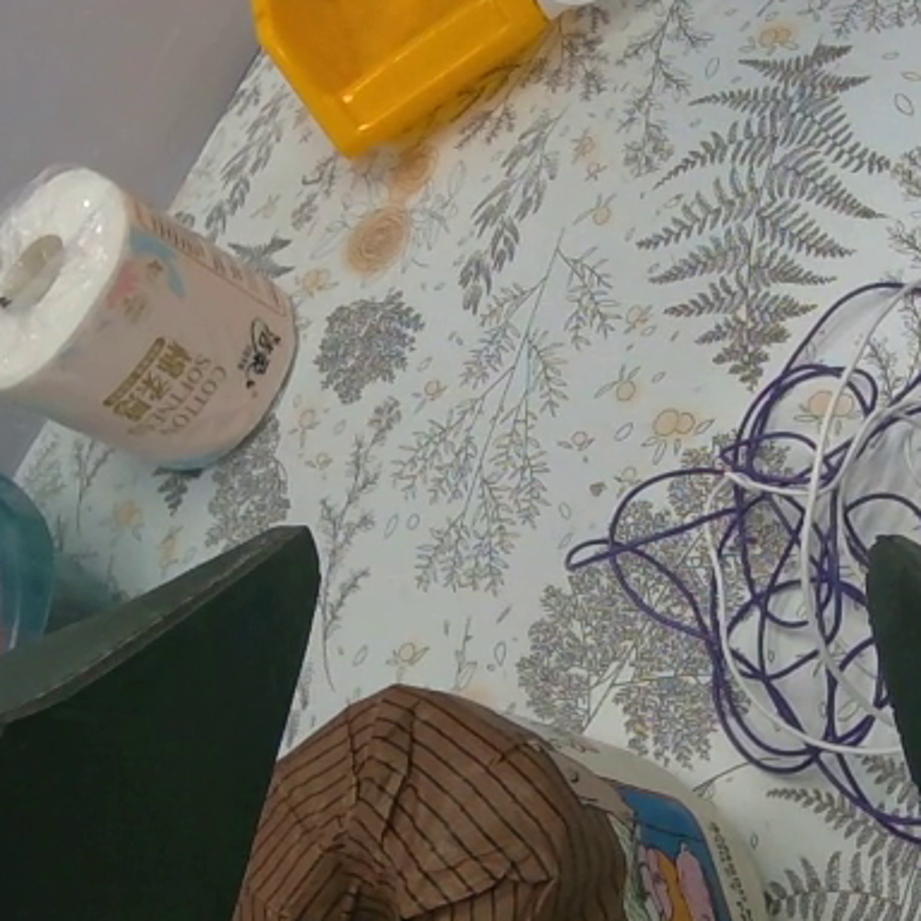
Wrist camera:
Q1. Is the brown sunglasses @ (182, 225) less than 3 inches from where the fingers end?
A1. I don't see any brown sunglasses in this image.

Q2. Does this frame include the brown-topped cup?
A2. Yes

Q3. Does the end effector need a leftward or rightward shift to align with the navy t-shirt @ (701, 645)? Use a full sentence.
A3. I don't see a navy t-shirt.

